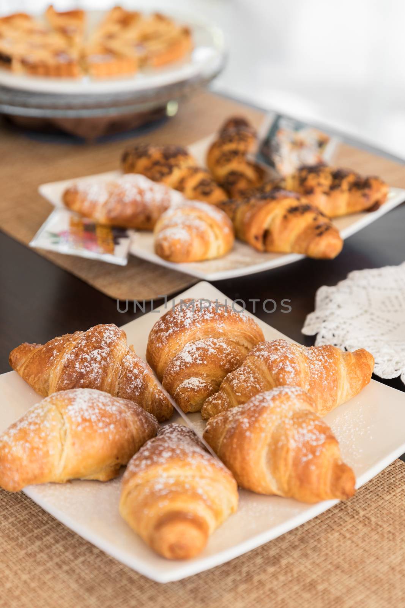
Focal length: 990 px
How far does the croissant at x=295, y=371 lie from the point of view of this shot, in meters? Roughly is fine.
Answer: 0.65 m
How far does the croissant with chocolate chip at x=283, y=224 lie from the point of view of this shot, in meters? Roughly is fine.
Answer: 0.88 m
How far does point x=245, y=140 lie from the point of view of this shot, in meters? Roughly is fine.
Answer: 1.05 m
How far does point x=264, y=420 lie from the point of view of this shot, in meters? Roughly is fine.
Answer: 0.61 m
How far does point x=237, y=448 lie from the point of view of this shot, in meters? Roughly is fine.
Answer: 0.61 m
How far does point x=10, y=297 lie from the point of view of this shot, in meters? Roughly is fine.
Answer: 0.85 m
